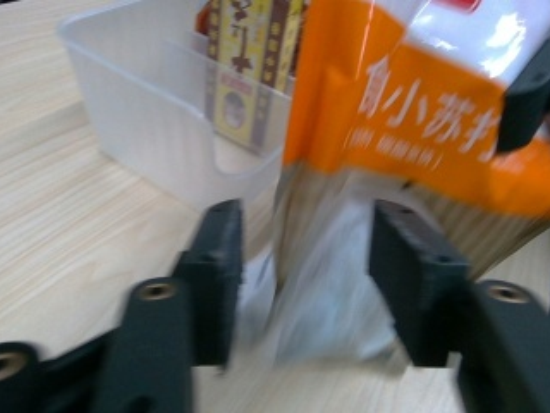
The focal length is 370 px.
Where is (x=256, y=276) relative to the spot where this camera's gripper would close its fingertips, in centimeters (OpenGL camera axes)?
(-2.1, -3.6, -11.8)

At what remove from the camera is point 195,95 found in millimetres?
302

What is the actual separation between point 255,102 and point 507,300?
0.242 metres

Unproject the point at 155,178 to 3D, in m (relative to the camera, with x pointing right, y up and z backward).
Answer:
(-0.083, 0.020, -0.261)

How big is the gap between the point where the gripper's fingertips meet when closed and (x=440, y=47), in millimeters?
73

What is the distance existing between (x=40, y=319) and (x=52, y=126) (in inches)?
6.49

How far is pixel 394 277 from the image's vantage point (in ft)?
0.296

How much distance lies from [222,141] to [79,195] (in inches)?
4.57

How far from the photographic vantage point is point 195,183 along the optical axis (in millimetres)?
237

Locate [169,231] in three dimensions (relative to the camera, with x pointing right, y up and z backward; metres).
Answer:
(-0.069, -0.016, -0.245)

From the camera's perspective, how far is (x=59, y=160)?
0.268 m

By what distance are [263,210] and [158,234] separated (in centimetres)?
7.5

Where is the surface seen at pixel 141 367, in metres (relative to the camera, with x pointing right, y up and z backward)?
(-0.019, -0.023, -0.053)

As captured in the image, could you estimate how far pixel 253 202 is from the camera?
27.5 centimetres

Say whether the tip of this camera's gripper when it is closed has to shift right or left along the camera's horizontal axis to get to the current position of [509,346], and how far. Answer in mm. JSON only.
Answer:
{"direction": "right", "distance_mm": 27}

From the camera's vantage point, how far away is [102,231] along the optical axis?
0.236 meters

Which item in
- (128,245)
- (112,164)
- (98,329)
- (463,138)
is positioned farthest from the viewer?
(112,164)

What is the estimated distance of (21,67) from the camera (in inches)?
13.39

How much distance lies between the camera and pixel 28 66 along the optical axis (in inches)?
13.52

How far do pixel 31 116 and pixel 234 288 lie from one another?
11.54 inches

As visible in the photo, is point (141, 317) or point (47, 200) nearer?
point (141, 317)

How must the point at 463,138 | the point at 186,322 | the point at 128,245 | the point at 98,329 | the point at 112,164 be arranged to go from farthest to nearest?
the point at 112,164
the point at 128,245
the point at 98,329
the point at 463,138
the point at 186,322

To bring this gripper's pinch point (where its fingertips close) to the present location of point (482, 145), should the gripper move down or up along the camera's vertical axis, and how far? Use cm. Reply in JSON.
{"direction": "up", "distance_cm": 2.9}

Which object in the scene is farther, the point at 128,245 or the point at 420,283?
the point at 128,245

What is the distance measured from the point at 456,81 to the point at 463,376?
0.296 ft

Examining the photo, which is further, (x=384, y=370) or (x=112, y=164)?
(x=112, y=164)

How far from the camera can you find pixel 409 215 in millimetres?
96
